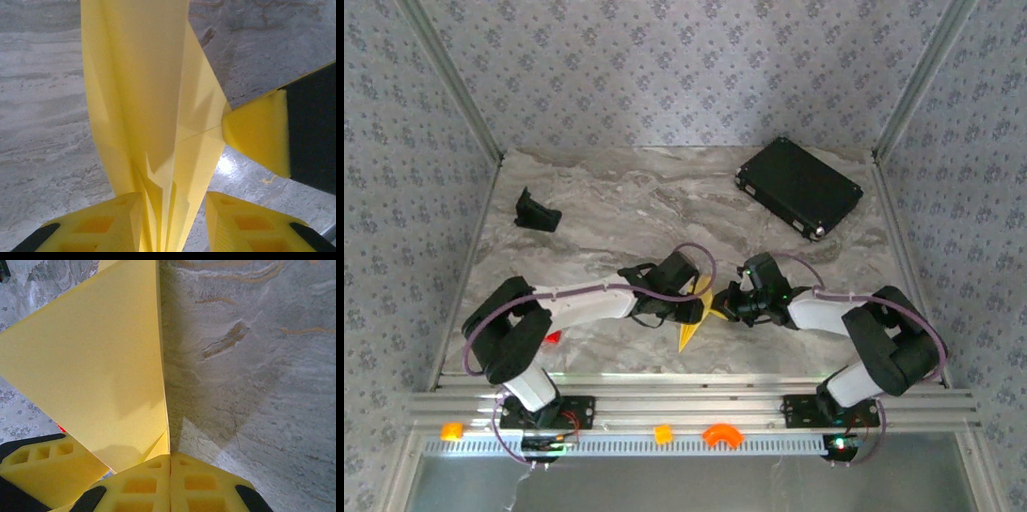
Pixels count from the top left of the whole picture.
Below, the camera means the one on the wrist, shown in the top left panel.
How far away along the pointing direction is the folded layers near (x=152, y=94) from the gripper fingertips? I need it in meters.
0.047
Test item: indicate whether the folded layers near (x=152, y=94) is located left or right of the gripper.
left
